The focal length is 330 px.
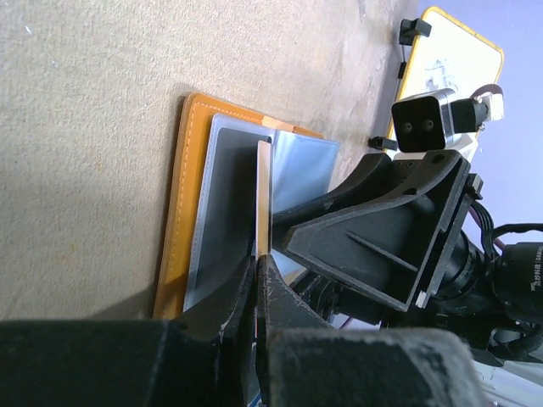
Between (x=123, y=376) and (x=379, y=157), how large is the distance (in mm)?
231

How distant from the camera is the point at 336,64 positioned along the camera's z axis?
0.851 feet

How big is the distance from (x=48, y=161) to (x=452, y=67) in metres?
0.520

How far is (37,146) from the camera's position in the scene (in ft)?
0.257

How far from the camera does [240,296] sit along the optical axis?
0.307 feet

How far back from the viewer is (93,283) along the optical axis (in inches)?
4.06

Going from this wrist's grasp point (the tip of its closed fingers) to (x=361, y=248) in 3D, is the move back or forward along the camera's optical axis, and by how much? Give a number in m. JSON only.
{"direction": "forward", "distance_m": 0.035}

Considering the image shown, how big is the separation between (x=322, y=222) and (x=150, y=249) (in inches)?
3.40

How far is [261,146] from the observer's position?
0.153m

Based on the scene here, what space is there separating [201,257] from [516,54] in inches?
25.67

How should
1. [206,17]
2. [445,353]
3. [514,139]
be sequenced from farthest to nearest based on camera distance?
[514,139] → [206,17] → [445,353]

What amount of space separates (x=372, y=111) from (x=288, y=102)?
0.882 feet

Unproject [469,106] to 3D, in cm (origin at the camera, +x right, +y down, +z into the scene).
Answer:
(13.4, -6.9, 22.5)

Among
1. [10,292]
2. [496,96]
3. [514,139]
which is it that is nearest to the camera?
[10,292]

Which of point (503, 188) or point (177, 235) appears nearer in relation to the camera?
point (177, 235)

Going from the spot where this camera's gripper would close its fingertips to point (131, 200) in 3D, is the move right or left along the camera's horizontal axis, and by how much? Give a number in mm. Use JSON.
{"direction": "left", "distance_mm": 39}

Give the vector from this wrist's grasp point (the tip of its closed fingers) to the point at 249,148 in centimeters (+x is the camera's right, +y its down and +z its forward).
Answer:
(-0.4, -5.1, 0.3)

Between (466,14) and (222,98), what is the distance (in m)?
0.621

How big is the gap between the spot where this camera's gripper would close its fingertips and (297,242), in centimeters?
2.7

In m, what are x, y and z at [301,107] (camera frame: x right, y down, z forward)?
(0.017, -0.065, 0.217)

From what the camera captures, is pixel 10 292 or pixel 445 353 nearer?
pixel 445 353

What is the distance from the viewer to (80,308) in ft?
0.331

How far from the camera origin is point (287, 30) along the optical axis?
174 mm

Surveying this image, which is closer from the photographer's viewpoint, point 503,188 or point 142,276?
point 142,276

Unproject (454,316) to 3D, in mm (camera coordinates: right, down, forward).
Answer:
(155, 96, 284)

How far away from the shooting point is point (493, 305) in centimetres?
25.4

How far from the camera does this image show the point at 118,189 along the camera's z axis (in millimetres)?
103
